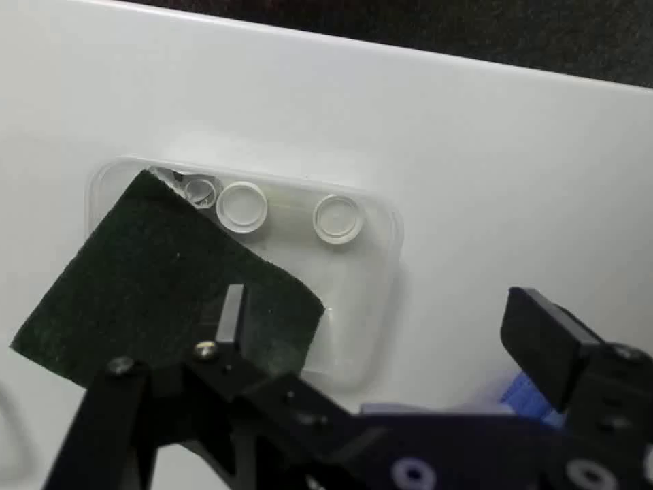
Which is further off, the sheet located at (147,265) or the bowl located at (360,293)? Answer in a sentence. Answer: Between the sheet located at (147,265) and the bowl located at (360,293), the more distant from the lens is the bowl.
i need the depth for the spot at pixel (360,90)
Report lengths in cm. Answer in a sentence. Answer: The range from the camera to the spot at pixel (360,90) is 28.7cm.
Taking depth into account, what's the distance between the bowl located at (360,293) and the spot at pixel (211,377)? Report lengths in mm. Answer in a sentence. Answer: The distance from the bowl located at (360,293) to the spot at pixel (211,377) is 235mm.
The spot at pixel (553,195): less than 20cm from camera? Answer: no
